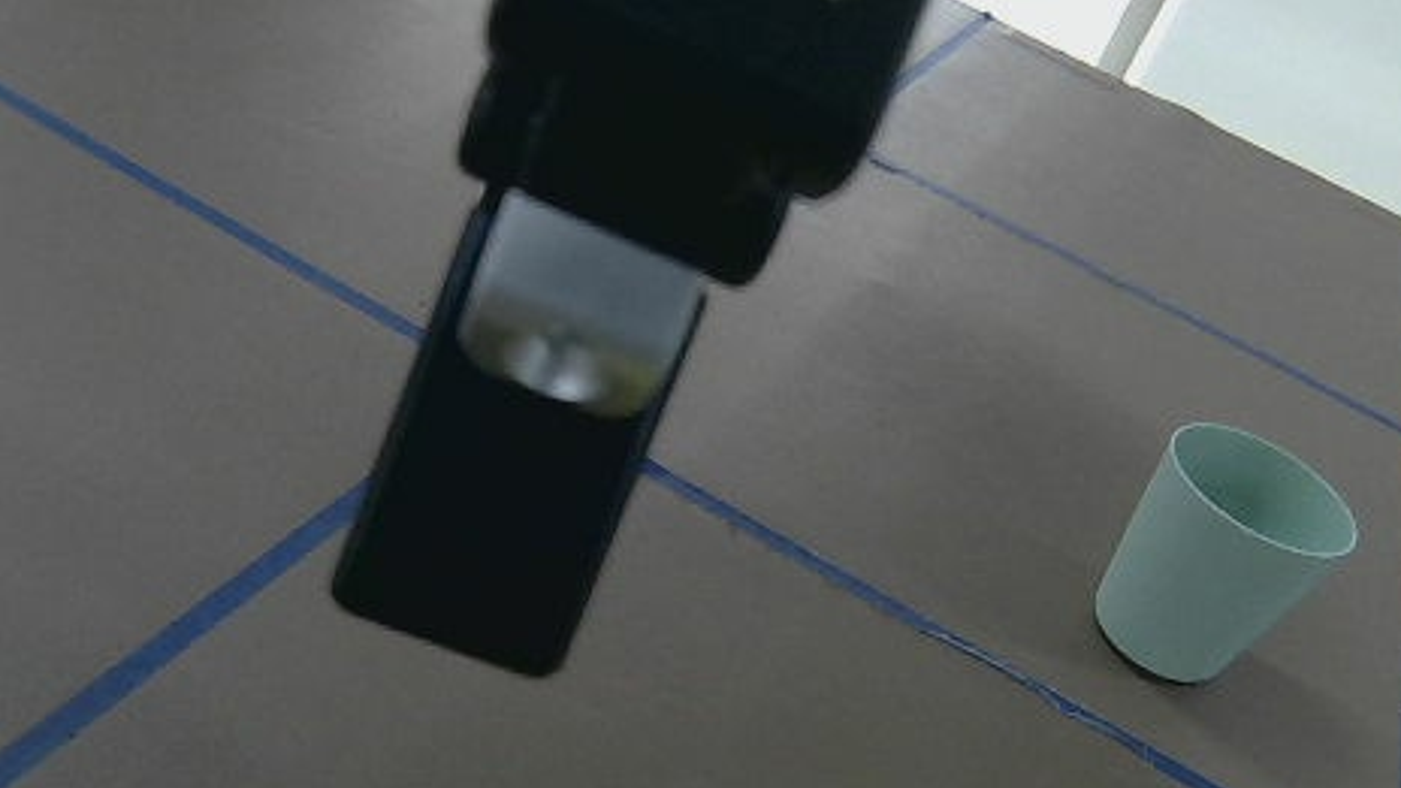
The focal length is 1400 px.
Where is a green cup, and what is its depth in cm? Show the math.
Location: (1239, 529)
Endpoints: (1167, 677), (1285, 450)
Size in the image = √((1285 - 1167)² + (677 - 450)²) = 256 px
Physical size ≈ 10.4 cm
Depth = focal length · physical size / size in the image = 1400 · 10.4 / 256 = 56.9 cm
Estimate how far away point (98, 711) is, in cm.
40.2
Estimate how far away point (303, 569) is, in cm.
46.9
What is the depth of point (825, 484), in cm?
60.2
